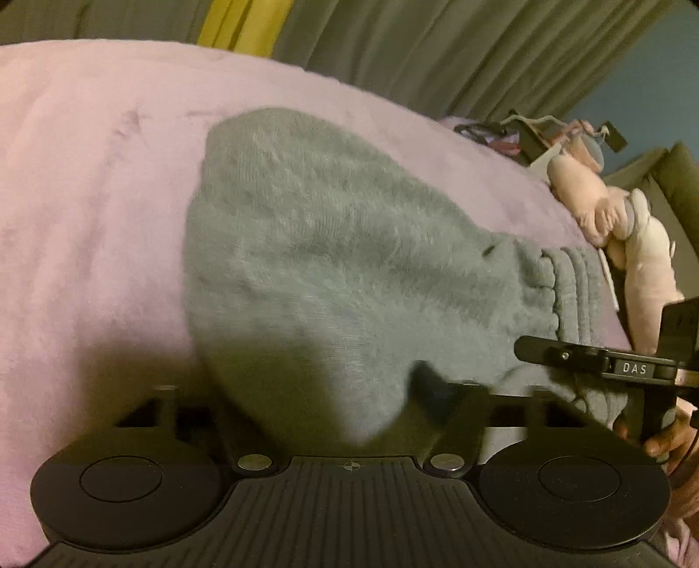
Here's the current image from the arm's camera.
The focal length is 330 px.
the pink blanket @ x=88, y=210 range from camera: 4.7 in
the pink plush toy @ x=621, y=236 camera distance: 22.5 in
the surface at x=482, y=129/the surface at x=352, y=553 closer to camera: the surface at x=352, y=553
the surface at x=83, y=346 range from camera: 3.8 in
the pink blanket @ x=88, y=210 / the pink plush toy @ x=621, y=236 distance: 35.2 in
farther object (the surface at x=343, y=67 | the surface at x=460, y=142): the surface at x=343, y=67
